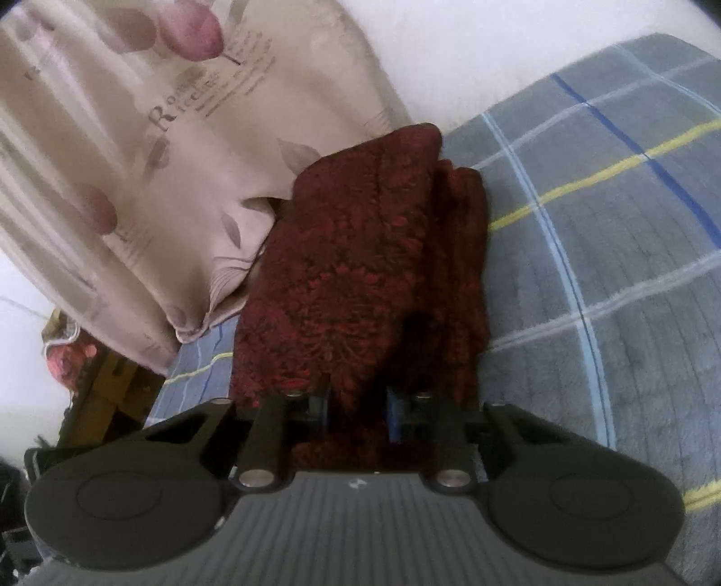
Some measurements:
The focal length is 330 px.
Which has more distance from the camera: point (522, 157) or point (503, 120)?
Point (503, 120).

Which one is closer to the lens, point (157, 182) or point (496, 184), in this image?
Point (496, 184).

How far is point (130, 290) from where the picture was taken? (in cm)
72.3cm.

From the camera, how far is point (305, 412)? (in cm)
9.2cm.

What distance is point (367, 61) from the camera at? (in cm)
32.3cm.

